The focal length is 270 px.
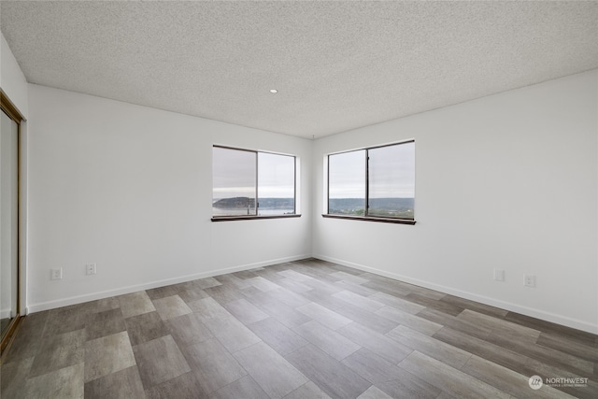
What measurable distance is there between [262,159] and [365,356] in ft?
12.3

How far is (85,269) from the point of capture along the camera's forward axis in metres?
3.23

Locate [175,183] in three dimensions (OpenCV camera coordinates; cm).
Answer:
(-179, -23, 389)

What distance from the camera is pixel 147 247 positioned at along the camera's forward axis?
3.65 m

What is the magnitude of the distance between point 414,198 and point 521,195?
126 centimetres

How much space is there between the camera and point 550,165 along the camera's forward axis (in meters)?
2.80

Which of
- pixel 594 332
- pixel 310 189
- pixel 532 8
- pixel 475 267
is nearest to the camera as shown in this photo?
pixel 532 8

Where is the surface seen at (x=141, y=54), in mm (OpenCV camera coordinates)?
(-1364, -1255, 2332)

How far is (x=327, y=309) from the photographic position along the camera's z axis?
3047 millimetres

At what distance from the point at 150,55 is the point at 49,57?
934 millimetres

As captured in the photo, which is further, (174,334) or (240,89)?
(240,89)

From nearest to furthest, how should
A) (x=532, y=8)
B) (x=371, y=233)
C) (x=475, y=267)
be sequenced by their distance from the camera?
1. (x=532, y=8)
2. (x=475, y=267)
3. (x=371, y=233)

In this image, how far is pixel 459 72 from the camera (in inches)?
103

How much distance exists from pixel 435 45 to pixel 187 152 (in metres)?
3.37

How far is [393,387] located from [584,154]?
9.30 feet

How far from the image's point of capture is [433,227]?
3723 mm

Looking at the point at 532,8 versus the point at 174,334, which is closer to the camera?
the point at 532,8

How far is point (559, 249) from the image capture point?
9.02ft

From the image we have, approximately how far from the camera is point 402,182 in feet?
13.9

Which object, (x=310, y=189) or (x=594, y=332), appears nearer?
(x=594, y=332)

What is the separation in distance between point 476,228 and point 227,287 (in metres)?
3.32

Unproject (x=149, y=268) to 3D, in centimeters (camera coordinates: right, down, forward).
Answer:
(-203, 94, 367)

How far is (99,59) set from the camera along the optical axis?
2418 millimetres
